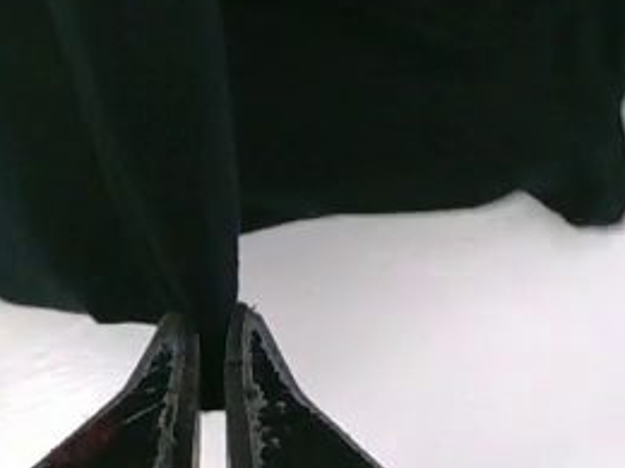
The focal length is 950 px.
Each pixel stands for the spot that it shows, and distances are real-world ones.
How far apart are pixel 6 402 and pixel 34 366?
0.015 meters

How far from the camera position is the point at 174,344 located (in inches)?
4.89

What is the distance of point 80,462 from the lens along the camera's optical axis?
8.7cm

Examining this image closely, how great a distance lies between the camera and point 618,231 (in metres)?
0.389

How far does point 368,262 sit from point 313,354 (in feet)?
0.130

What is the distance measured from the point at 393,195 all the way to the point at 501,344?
78 millimetres

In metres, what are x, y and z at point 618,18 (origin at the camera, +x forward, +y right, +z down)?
(0.373, 0.119, -0.085)

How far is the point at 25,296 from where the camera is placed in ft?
0.976

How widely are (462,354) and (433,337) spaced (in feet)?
0.047

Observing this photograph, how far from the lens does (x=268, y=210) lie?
33.1 centimetres

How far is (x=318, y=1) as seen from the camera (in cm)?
32.7

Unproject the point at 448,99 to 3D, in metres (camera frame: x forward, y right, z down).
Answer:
(0.347, 0.049, -0.049)

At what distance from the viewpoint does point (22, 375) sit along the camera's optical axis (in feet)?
1.033

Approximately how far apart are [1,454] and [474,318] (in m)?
0.182

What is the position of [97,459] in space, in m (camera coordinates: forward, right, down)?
(0.087, -0.020, 0.021)

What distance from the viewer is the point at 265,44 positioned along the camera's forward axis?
0.324m

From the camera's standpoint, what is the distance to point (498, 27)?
349 mm

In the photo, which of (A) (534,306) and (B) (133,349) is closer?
(B) (133,349)

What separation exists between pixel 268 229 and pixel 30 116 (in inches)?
3.95
